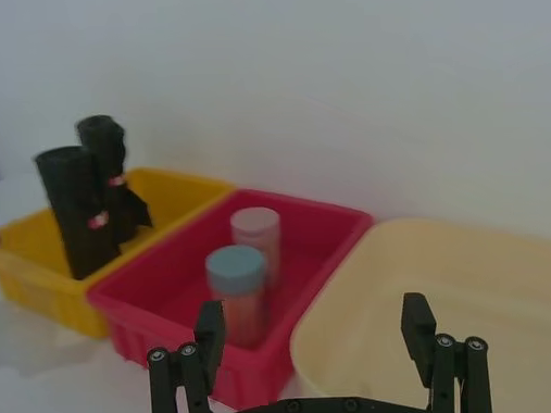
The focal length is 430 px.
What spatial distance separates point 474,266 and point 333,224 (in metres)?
0.154

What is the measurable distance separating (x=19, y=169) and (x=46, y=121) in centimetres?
17.2

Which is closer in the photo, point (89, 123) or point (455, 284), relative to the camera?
point (455, 284)

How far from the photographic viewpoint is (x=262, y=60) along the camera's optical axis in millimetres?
471

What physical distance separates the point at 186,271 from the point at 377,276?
0.666ft

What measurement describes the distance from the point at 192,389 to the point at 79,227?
0.335m

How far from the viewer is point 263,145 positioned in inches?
20.42

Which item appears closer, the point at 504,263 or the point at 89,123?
the point at 504,263

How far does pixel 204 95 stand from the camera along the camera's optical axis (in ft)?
1.750

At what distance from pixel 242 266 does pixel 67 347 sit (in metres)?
0.191

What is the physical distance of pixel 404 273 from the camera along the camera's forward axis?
0.453 m

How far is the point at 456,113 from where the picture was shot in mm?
387

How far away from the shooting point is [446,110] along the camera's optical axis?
0.391m

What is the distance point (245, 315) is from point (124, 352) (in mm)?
113

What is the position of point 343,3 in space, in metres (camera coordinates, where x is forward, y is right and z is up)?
(0.401, 0.065, 0.191)

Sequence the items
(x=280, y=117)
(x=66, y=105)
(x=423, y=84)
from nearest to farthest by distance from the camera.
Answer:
(x=423, y=84)
(x=280, y=117)
(x=66, y=105)

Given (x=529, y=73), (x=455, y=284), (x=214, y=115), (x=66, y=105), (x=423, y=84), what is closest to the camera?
(x=529, y=73)

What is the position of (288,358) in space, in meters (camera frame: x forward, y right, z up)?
(0.320, 0.010, -0.115)

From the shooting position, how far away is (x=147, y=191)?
623mm

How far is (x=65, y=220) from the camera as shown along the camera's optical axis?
0.417 meters

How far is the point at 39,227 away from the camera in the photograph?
503 mm

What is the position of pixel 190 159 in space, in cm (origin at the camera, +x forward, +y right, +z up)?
(59.0, -11.5, 6.4)

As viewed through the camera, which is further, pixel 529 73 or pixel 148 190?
pixel 148 190
